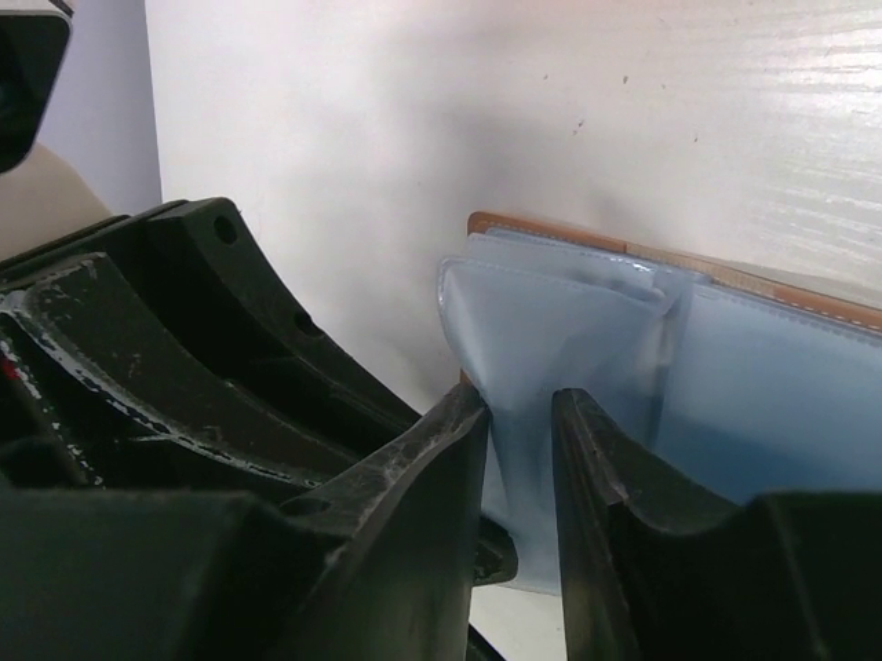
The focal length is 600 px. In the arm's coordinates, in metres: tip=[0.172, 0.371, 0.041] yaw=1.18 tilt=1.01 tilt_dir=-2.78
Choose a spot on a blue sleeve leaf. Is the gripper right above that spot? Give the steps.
Blue sleeve leaf: pixel (554, 324)
Spot straight below the gripper: (598, 377)
Offset right in the picture ≈ 0.014 m (as if seen from straight overhead; perspective puts the point's pixel left of the landing spot)
Offset up in the picture ≈ 0.022 m
Picture right, in the arm's axes = (cos(yaw), sin(yaw)) = (cos(1.18), sin(1.18)) = (0.381, 0.925)
Picture up, in the arm's axes = (-sin(yaw), cos(yaw)) = (-0.925, 0.381)
Move = offset right × picture right + offset up × picture up = 0.014 × (0.381, 0.925) + 0.022 × (-0.925, 0.381) = (-0.015, 0.021) m
Goal = tip + move = (0.172, 0.371) + (-0.015, 0.021) = (0.157, 0.392) m
Length of the move = √((-0.015)² + 0.021²) = 0.026 m
Lined up (within 0.02 m)? 0.026 ≥ 0.02, so no
